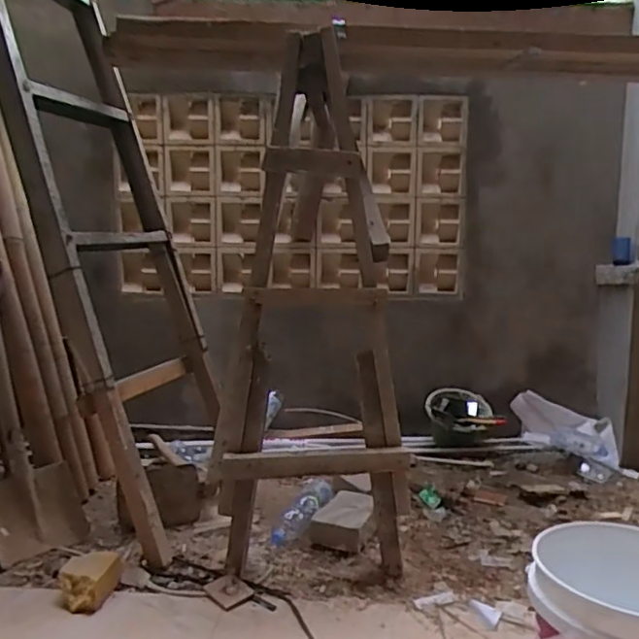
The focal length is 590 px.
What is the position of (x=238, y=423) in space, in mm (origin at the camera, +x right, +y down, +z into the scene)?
(-202, 260, 1484)

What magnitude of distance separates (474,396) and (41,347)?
1599 millimetres

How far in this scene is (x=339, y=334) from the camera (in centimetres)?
238.1

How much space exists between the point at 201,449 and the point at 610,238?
180.8 cm

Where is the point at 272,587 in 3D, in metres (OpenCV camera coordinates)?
(-0.113, 0.643, 1.429)

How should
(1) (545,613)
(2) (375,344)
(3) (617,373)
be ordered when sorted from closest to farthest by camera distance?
(1) (545,613), (2) (375,344), (3) (617,373)

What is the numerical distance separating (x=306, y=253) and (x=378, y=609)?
148.1 cm

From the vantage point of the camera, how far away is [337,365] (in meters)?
2.379

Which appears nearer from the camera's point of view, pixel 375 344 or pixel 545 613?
pixel 545 613

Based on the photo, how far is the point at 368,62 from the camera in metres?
2.389

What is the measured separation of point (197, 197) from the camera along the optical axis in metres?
2.535

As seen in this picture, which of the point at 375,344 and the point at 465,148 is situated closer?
the point at 375,344

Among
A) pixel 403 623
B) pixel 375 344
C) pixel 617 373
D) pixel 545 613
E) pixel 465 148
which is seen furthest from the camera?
pixel 465 148

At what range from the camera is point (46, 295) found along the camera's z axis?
6.592ft

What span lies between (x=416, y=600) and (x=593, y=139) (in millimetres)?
1917

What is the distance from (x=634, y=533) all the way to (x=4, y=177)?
84.75 inches

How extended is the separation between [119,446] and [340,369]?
3.550ft

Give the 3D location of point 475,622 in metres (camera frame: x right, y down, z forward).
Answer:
(0.339, 0.660, 1.293)

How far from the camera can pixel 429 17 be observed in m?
2.397

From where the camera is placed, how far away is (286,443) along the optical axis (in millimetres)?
2303

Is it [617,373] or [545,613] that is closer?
[545,613]

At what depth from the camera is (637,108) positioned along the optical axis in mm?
2258

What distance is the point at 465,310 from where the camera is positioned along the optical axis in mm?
2435
